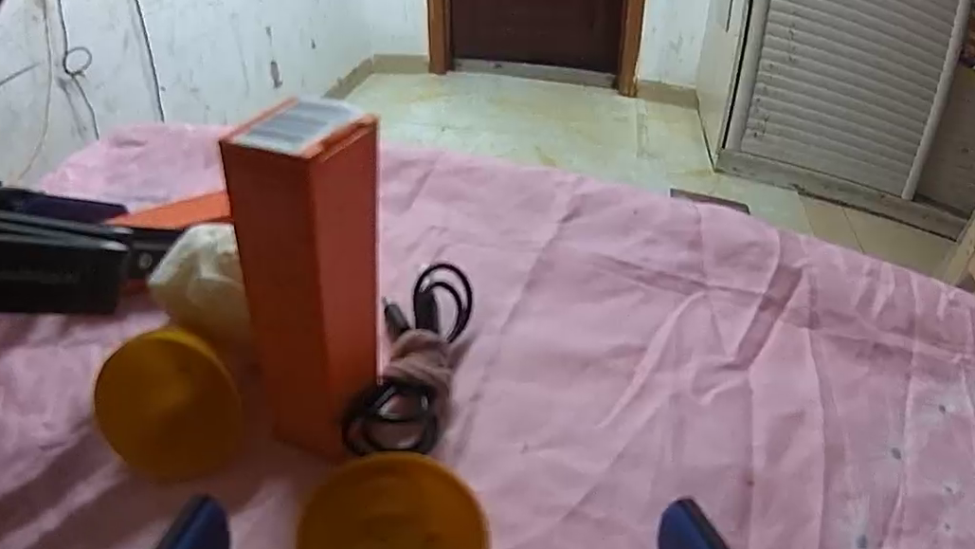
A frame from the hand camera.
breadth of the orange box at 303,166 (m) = 0.03
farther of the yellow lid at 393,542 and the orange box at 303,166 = yellow lid
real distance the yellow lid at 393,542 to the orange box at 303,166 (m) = 0.09
